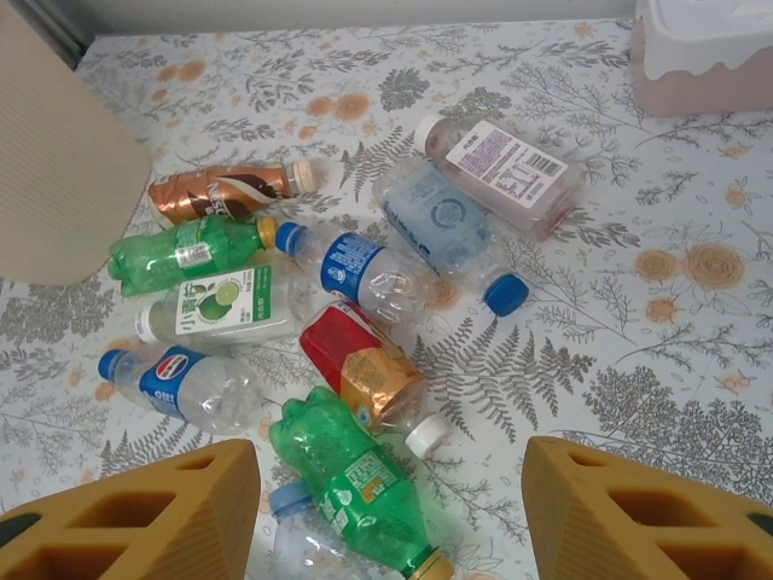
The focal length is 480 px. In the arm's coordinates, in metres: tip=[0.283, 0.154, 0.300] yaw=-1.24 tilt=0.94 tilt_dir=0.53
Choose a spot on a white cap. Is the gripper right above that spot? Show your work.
White cap: at (433, 429)
Where the gripper would land: (492, 504)
Gap right in the picture ≈ -0.034 m
Gap up in the picture ≈ 0.048 m
Picture right, in the arm's axes = (cos(yaw), sin(yaw)) = (cos(-1.24), sin(-1.24)) = (0.325, -0.946)
Picture up, in the arm's axes = (-sin(yaw), cos(yaw)) = (0.946, 0.325)
Move = gap right × picture right + gap up × picture up = -0.034 × (0.325, -0.946) + 0.048 × (0.946, 0.325) = (0.034, 0.048) m
Target = tip + move = (0.283, 0.154) + (0.034, 0.048) = (0.317, 0.202) m
Length of the move = √(0.034² + 0.048²) = 0.059 m
Lined up (within 0.02 m)? 0.059 ≥ 0.02, so no
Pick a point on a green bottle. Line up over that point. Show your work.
Green bottle: at (364, 494)
Where the gripper would land: (492, 504)
Gap right in the picture ≈ -0.077 m
Gap up in the picture ≈ 0.005 m
Picture right, in the arm's axes = (cos(yaw), sin(yaw)) = (cos(-1.24), sin(-1.24)) = (0.325, -0.946)
Picture up, in the arm's axes = (-sin(yaw), cos(yaw)) = (0.946, 0.325)
Move = gap right × picture right + gap up × picture up = -0.077 × (0.325, -0.946) + 0.005 × (0.946, 0.325) = (-0.020, 0.074) m
Target = tip + move = (0.283, 0.154) + (-0.020, 0.074) = (0.263, 0.228) m
Length of the move = √((-0.020)² + 0.074²) = 0.077 m
Already lined up (within 0.02 m)? 0.077 ≥ 0.02, so no
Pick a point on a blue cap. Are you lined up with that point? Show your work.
Blue cap: at (505, 295)
Where the gripper would land: (492, 504)
Gap right in the picture ≈ 0.026 m
Gap up in the picture ≈ 0.143 m
Picture right, in the arm's axes = (cos(yaw), sin(yaw)) = (cos(-1.24), sin(-1.24)) = (0.325, -0.946)
Picture up, in the arm's axes = (-sin(yaw), cos(yaw)) = (0.946, 0.325)
Move = gap right × picture right + gap up × picture up = 0.026 × (0.325, -0.946) + 0.143 × (0.946, 0.325) = (0.144, 0.022) m
Target = tip + move = (0.283, 0.154) + (0.144, 0.022) = (0.427, 0.176) m
Length of the move = √(0.144² + 0.022²) = 0.146 m
Lined up (within 0.02 m)? 0.146 ≥ 0.02, so no
